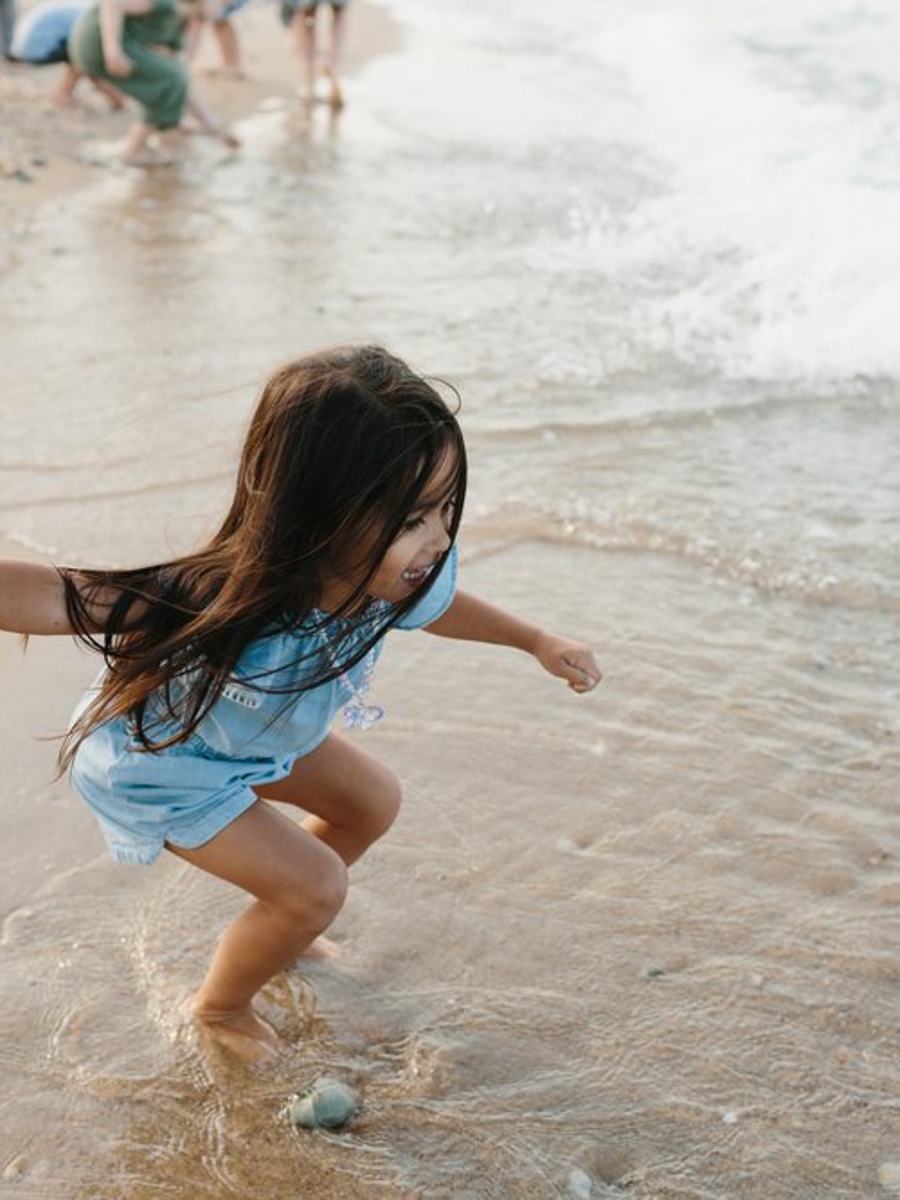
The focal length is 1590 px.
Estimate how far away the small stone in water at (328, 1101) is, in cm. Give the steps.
Edges: (288, 1107), (360, 1107)
Real size ≈ 12.2 cm
Apparent size = 360 − 288 = 72 px
Depth = focal length × real size / apparent size = 1590 × 12.2 / 72 = 269.4 cm
